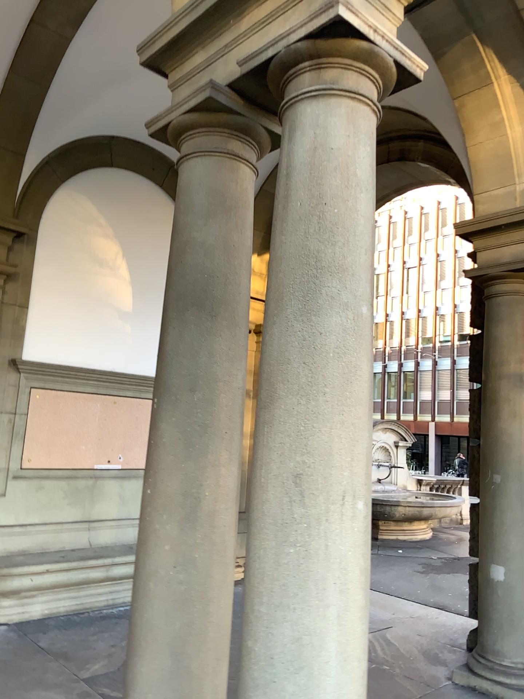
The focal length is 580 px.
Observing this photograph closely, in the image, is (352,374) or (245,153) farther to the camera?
(245,153)

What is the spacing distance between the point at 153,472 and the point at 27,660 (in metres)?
2.68

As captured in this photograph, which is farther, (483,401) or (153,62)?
(483,401)

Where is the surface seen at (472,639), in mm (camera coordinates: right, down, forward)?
(1617, 2273, 4426)

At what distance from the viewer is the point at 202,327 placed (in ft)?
7.90

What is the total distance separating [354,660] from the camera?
176 centimetres

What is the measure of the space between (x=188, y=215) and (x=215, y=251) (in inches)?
7.8

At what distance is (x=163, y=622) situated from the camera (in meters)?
2.19

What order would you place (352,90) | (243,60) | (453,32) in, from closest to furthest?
(352,90), (243,60), (453,32)

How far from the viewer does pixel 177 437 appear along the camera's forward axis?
7.62ft

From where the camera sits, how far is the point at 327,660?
1713 millimetres

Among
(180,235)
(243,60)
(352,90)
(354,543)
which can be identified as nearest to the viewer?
(354,543)

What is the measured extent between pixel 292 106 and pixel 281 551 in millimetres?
1524

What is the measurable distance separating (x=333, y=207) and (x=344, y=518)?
3.33 ft

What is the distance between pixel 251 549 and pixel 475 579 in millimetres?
3291

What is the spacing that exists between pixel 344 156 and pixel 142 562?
172 centimetres

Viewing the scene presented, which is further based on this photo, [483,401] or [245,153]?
[483,401]

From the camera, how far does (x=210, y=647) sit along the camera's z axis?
2238 mm

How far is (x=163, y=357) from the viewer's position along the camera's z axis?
2.40m

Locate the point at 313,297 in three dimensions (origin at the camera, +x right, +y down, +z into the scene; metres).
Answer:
(0.17, -0.15, 1.90)

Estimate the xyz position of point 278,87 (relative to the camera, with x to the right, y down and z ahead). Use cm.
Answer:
(7, -96, 218)

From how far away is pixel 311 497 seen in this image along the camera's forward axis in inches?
70.4

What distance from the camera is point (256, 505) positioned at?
184cm
